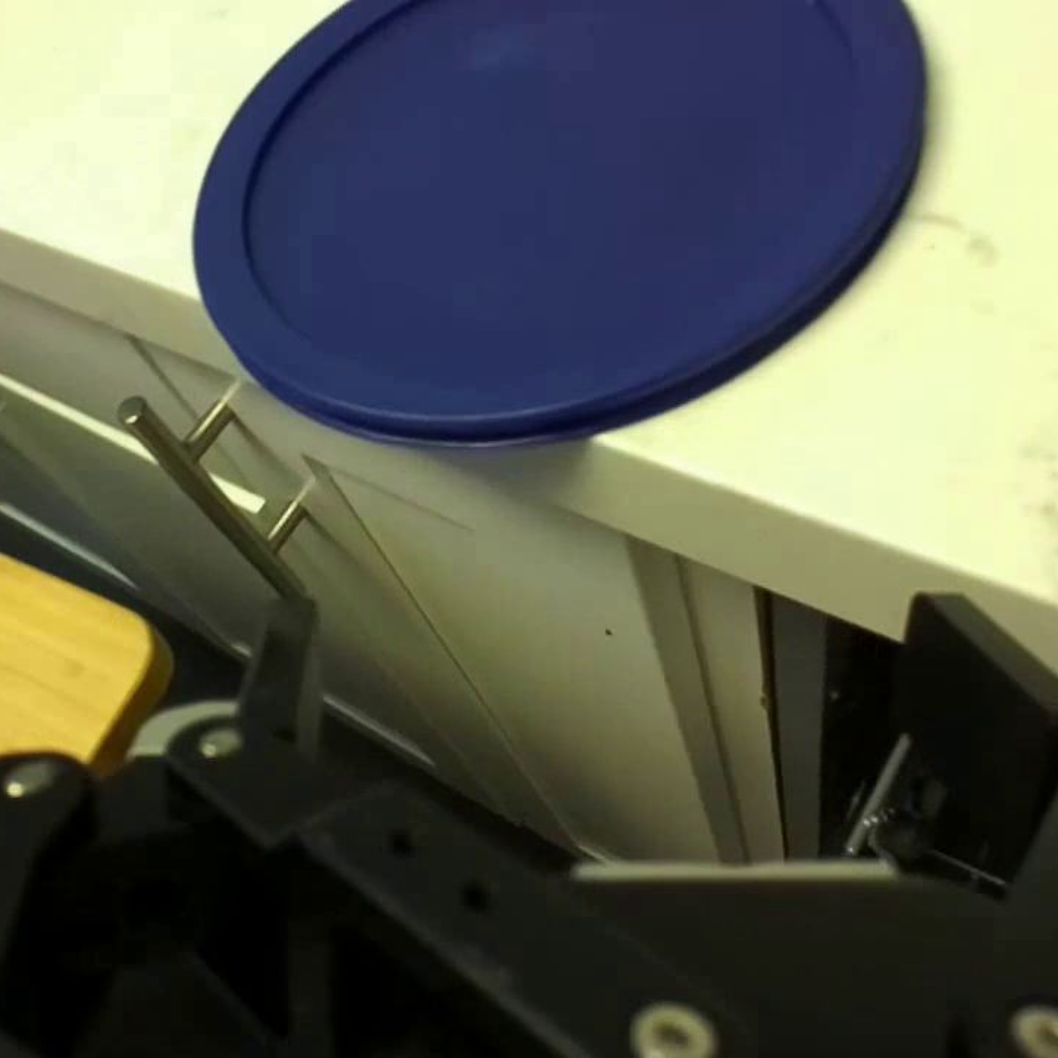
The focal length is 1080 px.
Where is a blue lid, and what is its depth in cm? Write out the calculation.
Location: (545, 200)
Opposite edges: (197, 221), (888, 221)
Size in pixels = 888 - 197 = 691 px
Actual size: about 17.4 cm
Distance = focal length * actual size / size in pixels = 1080 * 17.4 / 691 = 27.2 cm
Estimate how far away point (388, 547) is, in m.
0.470
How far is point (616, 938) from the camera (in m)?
0.078
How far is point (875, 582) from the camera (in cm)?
21.2
